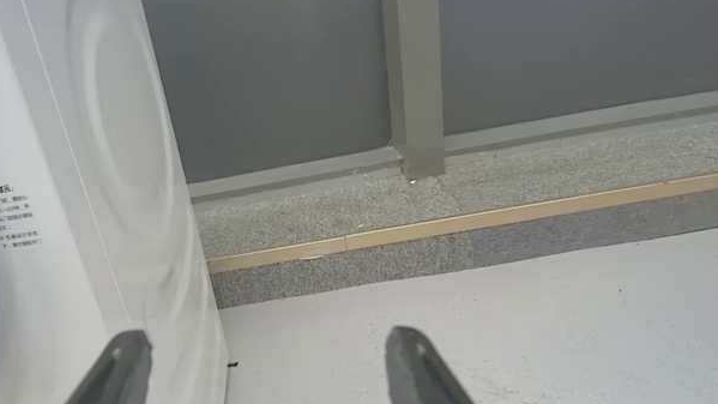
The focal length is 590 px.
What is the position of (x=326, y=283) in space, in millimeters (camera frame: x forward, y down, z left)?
(1172, 163, 67)

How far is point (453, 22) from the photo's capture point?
51.91 inches

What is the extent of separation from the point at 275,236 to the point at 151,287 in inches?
22.54

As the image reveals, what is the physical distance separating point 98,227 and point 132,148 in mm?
148

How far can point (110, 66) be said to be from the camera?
21.82 inches

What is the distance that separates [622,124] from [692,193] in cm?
28.0

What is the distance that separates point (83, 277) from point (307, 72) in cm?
94.3

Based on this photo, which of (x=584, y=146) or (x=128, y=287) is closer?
(x=128, y=287)

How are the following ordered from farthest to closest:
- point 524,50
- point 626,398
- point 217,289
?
point 524,50 → point 217,289 → point 626,398

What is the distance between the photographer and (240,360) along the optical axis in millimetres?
996

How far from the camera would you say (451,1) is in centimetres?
130.4

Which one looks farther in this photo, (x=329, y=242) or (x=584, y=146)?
(x=584, y=146)

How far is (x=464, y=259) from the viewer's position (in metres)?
1.18

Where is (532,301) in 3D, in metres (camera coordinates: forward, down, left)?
(1.076, 0.177, -0.298)

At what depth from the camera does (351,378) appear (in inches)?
36.24

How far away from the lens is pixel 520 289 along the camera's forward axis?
112.1 cm

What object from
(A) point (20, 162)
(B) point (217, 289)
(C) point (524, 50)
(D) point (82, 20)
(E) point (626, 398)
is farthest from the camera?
(C) point (524, 50)

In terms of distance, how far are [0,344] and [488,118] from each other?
3.812 feet

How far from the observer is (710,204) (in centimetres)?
120.4

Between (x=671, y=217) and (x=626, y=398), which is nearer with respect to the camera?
(x=626, y=398)

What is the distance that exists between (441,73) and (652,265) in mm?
567

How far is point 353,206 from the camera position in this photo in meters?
1.21

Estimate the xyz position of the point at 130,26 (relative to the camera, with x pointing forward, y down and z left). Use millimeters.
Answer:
(650, -196, 256)
